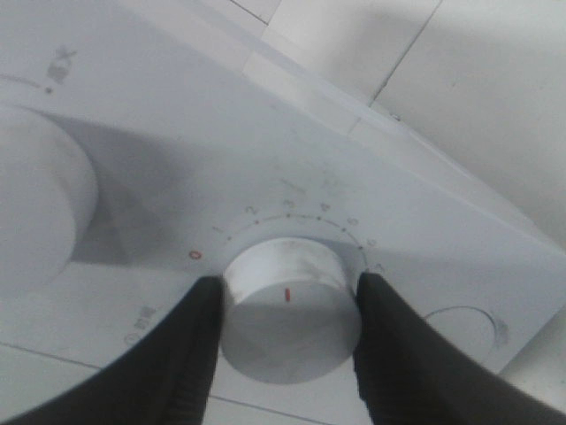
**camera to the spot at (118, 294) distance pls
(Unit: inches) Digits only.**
4.7

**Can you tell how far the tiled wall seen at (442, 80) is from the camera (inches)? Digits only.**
11.7

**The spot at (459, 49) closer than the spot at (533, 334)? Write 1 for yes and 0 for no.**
0

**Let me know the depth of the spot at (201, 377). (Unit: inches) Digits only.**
3.9

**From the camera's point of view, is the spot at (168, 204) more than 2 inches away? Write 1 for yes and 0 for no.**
1

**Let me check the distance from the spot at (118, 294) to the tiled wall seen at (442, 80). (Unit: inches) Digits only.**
10.1

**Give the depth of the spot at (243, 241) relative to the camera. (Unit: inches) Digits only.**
4.6

